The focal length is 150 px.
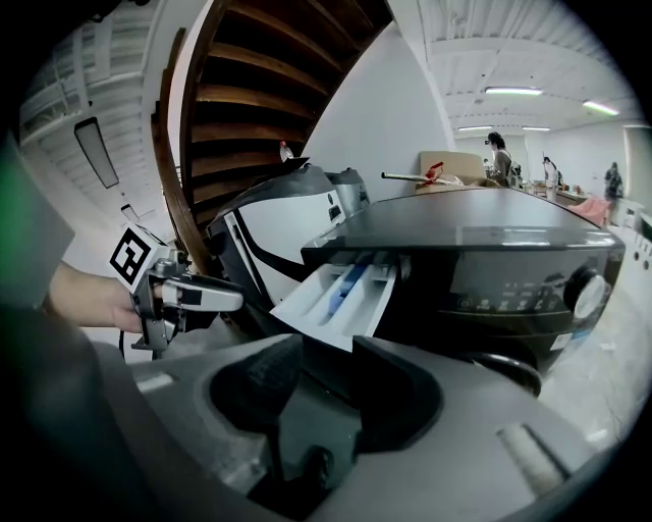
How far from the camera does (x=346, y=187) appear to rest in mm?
1103

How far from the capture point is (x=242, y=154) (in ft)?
3.902

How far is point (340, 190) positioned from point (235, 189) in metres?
1.118

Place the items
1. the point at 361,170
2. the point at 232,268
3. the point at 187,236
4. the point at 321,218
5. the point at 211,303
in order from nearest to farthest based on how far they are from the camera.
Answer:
the point at 211,303, the point at 321,218, the point at 232,268, the point at 187,236, the point at 361,170

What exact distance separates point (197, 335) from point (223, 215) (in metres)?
1.927

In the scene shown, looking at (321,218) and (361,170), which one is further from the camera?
(361,170)

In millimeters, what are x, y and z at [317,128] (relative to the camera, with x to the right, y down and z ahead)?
(-84, -1445, 1384)

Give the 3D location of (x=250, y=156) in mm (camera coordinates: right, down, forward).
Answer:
(-733, -1020, 1250)

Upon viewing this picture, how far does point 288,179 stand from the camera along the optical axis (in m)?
0.519

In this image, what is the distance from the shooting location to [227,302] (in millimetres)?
185

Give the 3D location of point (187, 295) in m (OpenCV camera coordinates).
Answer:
(-0.178, 0.045, 0.158)

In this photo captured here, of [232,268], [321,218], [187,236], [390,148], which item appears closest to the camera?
[321,218]

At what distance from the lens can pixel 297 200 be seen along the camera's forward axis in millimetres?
520

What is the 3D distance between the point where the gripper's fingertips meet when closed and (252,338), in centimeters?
158.8

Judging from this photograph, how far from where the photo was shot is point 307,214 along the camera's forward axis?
21.59 inches

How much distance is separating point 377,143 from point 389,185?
0.432m

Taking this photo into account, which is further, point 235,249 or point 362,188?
point 362,188

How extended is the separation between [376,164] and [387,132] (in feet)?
1.107

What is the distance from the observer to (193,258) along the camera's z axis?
3.790 feet

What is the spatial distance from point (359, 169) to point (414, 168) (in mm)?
551

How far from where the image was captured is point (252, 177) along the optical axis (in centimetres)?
151.9

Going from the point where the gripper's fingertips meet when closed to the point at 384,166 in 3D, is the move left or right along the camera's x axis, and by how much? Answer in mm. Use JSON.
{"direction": "right", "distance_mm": 596}

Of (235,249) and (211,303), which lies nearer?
(211,303)

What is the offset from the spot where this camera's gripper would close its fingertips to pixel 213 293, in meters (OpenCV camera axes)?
(-0.139, -0.010, 0.067)

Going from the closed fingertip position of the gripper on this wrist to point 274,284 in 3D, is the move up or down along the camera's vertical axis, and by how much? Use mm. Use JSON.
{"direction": "down", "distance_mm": 55}

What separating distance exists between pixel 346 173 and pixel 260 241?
948 mm

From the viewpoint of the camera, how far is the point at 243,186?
146.2 centimetres
